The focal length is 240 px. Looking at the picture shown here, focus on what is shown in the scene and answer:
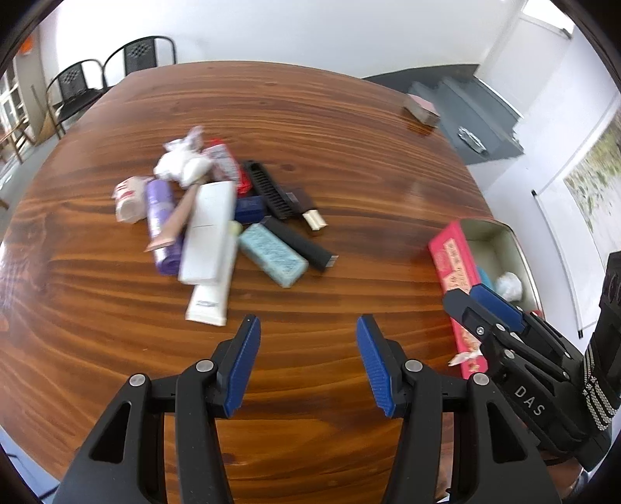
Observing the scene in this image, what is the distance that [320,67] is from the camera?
1384 mm

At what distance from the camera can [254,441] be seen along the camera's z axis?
0.157 meters

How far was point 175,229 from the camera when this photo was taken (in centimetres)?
18.3

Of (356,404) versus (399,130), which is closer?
(356,404)

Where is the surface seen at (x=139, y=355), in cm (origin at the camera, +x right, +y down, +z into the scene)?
(-15.4, 8.9, 16.6)

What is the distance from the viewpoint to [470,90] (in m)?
1.211

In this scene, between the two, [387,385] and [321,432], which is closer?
[387,385]

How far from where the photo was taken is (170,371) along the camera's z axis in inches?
6.63

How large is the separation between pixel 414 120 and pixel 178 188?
22.82 inches

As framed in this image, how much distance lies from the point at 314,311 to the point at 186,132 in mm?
334

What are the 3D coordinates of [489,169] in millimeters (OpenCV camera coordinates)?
(1092, -536, 1042)

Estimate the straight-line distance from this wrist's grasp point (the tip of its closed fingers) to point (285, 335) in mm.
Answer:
86

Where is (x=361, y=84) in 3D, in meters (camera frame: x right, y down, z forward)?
(0.164, -0.516, 0.554)

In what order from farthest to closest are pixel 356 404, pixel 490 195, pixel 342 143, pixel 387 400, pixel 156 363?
pixel 490 195 → pixel 342 143 → pixel 356 404 → pixel 156 363 → pixel 387 400

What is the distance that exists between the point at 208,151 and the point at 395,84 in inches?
75.24

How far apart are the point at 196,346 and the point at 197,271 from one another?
68 millimetres

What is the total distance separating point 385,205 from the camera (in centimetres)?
31.3

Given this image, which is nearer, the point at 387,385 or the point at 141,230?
the point at 387,385

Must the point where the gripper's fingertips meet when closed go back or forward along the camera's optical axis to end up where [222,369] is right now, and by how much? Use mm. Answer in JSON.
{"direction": "back", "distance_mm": 56}

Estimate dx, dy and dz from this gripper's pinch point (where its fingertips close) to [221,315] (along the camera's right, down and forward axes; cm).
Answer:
(-7.2, 1.3, 5.9)

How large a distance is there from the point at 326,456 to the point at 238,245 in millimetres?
223

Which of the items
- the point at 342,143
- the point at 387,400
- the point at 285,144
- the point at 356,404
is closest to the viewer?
the point at 387,400

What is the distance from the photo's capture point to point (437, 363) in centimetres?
22.2

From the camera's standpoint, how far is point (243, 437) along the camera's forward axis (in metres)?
0.157

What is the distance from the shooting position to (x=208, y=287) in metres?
0.195

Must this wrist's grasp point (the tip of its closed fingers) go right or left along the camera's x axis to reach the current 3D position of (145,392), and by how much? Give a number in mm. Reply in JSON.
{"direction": "left", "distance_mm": 53}

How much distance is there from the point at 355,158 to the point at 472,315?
11.88 inches
